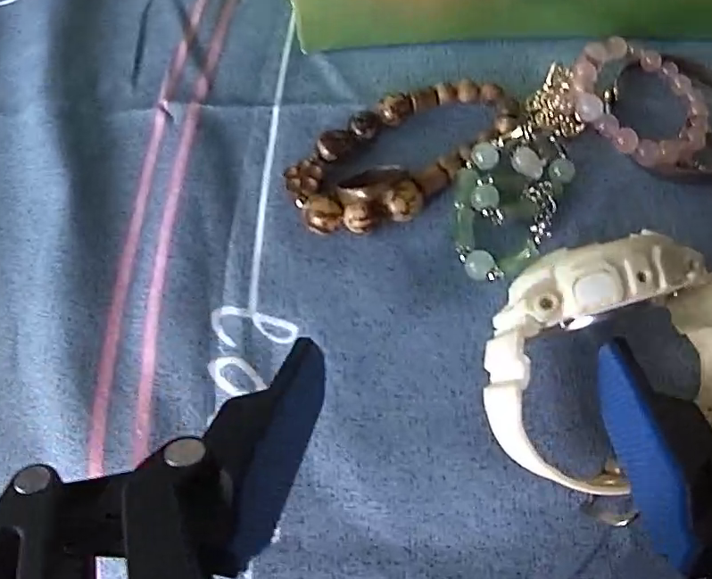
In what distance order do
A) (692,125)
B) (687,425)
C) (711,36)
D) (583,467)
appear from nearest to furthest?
(687,425), (583,467), (692,125), (711,36)

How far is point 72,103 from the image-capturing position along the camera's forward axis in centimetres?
19.6

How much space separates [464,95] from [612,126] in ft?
0.166

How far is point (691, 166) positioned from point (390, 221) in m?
0.100

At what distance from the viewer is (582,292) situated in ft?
0.341

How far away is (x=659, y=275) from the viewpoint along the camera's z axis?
0.103 m

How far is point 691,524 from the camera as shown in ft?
0.196

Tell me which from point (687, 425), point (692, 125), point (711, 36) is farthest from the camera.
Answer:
point (711, 36)

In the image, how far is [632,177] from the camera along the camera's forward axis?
0.157 metres

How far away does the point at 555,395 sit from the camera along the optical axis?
0.443 feet

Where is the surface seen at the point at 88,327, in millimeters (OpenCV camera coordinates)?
(-83, 14, 156)

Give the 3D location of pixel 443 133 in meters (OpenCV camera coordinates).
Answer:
(0.028, -0.051, 0.172)

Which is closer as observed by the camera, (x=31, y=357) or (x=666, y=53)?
(x=31, y=357)

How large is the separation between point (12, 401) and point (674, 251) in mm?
190

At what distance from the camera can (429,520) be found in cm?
12.7

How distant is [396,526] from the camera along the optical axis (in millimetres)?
127

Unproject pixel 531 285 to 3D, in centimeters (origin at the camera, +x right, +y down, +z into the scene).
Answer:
(3.7, -0.1, 11.1)

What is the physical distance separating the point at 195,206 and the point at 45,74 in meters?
0.118

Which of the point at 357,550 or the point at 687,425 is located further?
the point at 357,550

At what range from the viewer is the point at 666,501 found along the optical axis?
6.8cm

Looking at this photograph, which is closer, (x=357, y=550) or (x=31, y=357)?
(x=357, y=550)

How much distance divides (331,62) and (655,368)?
0.497ft

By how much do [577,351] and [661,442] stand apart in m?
0.065
